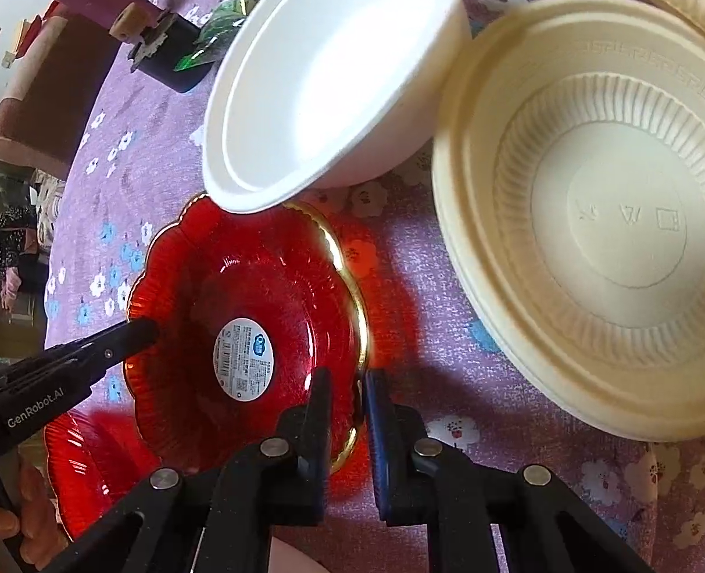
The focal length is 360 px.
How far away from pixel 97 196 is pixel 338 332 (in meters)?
0.315

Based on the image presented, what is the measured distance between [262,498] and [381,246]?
0.112m

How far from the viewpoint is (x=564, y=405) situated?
72 millimetres

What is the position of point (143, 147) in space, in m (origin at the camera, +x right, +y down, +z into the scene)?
(-0.186, -0.124, 0.262)

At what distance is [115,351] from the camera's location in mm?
152

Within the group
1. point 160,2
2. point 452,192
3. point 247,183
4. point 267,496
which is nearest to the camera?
point 267,496

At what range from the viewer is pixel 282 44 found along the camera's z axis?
15.8 centimetres

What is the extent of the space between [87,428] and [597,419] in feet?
0.904

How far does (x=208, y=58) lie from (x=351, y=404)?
26.0cm

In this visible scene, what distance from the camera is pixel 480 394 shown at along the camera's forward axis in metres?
0.125

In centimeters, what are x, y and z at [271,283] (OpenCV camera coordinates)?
(-4.0, -0.2, 17.4)

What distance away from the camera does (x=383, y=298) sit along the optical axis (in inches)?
5.86

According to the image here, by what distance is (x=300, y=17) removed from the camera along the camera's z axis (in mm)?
148

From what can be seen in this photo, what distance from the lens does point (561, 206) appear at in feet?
0.384

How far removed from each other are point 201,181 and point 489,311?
0.199 meters

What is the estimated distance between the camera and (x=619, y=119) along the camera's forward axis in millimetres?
105

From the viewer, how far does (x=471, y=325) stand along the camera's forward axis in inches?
5.14

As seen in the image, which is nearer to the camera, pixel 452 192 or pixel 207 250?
pixel 452 192

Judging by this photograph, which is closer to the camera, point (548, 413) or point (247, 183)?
point (548, 413)

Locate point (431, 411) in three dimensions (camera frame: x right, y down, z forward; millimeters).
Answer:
(32, 50, 135)

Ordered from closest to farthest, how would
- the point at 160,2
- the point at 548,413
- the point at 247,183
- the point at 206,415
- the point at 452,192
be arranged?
1. the point at 452,192
2. the point at 548,413
3. the point at 247,183
4. the point at 206,415
5. the point at 160,2

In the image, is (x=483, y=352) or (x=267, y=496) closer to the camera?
(x=267, y=496)

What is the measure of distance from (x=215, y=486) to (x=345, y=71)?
184 mm
